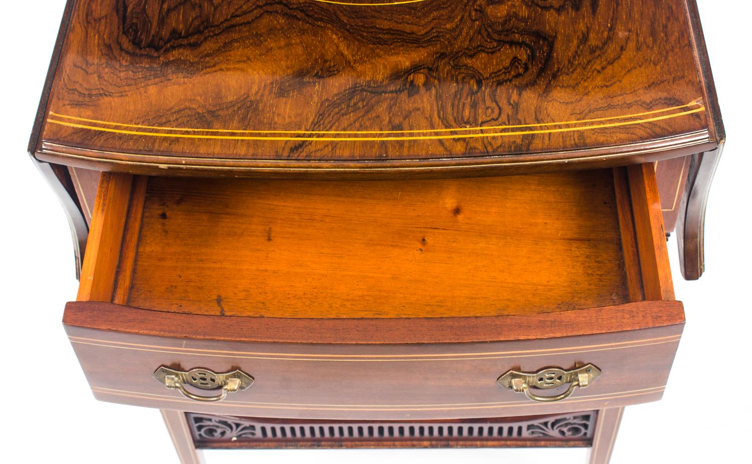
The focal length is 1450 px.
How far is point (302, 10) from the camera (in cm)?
122.7
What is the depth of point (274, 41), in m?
1.210
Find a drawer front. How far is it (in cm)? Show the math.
Pixel: (377, 373)
Edges: (88, 373), (666, 373)
Size in pixels = 666 - 88 = 578 px
Physical size ≈ 45.7 cm
Depth = focal length × physical size / size in pixels = 1450 × 45.7 / 578 = 114.6 cm
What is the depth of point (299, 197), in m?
1.325
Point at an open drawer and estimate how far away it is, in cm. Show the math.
Pixel: (380, 295)
Edges: (68, 304), (669, 295)
Size in pixels = √((669 - 68)² + (304 - 295)²) = 601 px
Physical size ≈ 52.0 cm
Depth = focal length × physical size / size in pixels = 1450 × 52.0 / 601 = 125.5 cm
